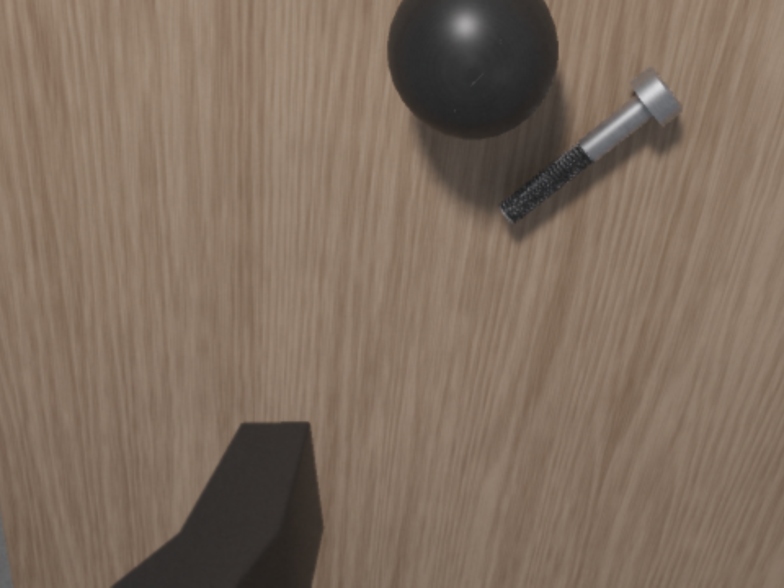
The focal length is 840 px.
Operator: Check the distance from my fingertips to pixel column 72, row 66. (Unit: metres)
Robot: Estimated at 0.200 metres.
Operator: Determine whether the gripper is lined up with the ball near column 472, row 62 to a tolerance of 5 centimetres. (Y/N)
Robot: Y.
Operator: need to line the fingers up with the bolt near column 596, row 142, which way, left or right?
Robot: That's right.
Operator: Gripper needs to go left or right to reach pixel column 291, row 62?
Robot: Left!
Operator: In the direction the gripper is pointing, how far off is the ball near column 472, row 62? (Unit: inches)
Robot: About 4.4 inches along the axis.
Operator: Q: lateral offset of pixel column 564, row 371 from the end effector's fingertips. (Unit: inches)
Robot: 0.9 inches right or so.
